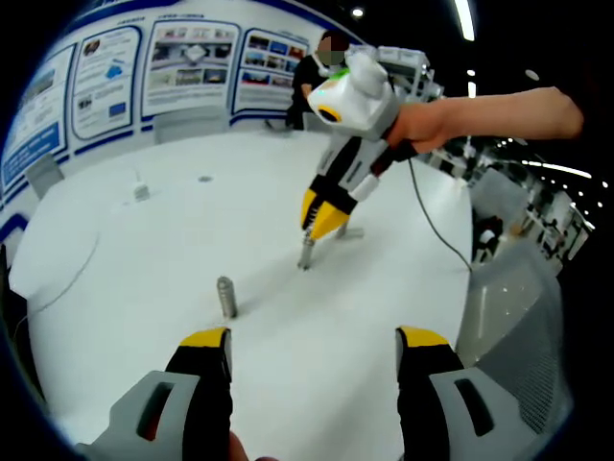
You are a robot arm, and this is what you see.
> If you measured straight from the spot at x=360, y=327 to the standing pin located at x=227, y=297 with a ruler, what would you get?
~15.0 cm
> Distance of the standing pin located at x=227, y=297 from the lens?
~17.2 cm
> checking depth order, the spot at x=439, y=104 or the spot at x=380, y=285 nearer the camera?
the spot at x=439, y=104
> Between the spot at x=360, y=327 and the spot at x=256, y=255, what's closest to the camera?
the spot at x=360, y=327
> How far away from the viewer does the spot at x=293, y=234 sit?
~33.6 cm
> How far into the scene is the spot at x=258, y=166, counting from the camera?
~56.6 cm
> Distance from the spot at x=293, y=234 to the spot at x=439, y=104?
~29.1 cm
